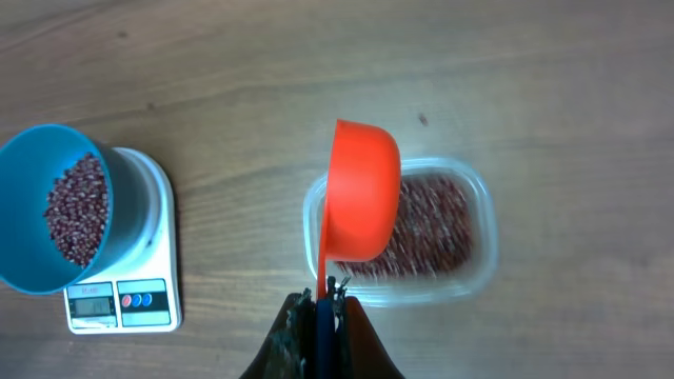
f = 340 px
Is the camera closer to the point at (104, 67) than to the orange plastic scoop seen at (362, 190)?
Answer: No
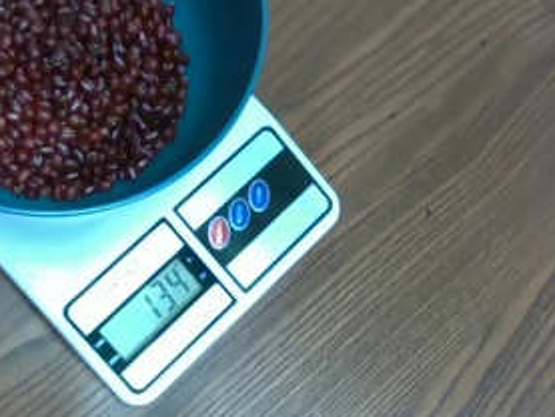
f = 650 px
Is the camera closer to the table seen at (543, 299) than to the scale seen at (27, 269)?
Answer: No
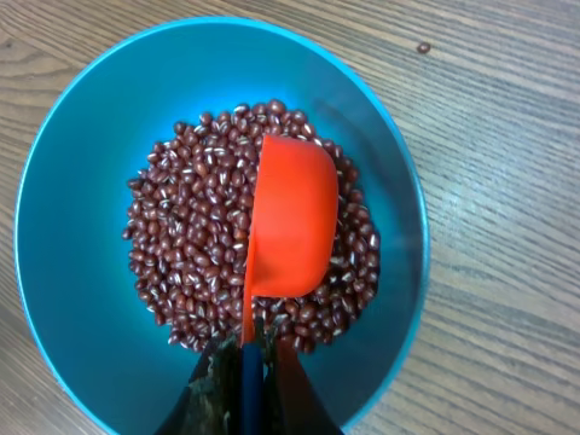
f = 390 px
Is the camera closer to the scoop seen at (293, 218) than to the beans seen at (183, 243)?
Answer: Yes
